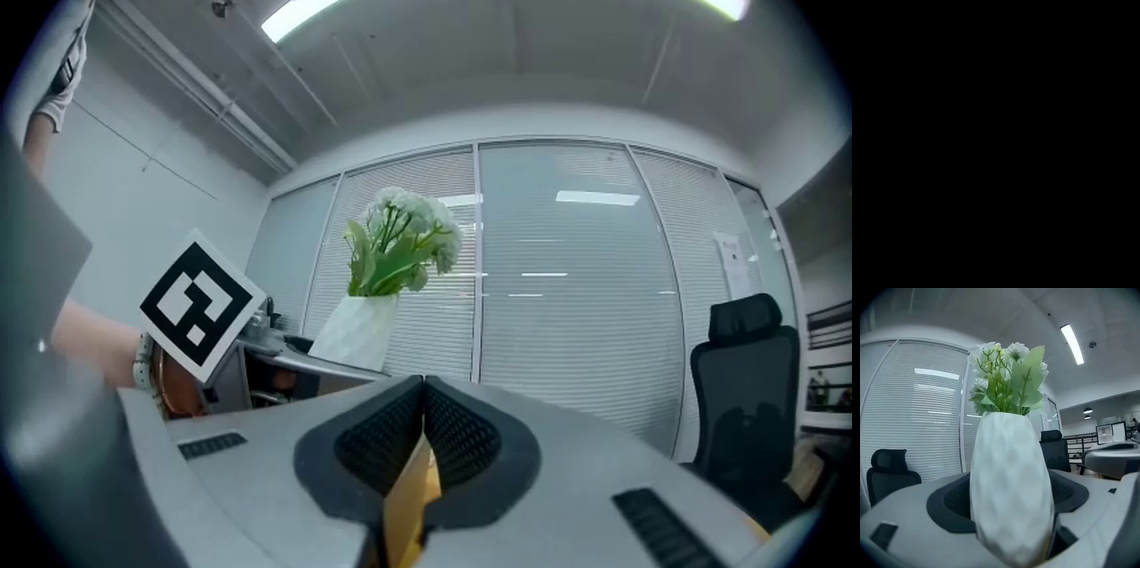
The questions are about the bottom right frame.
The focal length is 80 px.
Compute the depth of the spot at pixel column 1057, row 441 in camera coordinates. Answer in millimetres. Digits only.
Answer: 1048
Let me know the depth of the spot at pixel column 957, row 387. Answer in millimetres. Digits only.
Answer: 793
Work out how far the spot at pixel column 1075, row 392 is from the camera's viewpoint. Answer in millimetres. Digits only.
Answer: 2165
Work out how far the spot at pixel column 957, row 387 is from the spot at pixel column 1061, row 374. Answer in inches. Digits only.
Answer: 144.6
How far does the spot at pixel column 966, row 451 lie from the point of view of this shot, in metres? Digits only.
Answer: 0.767
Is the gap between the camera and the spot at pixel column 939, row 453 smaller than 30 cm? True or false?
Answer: False
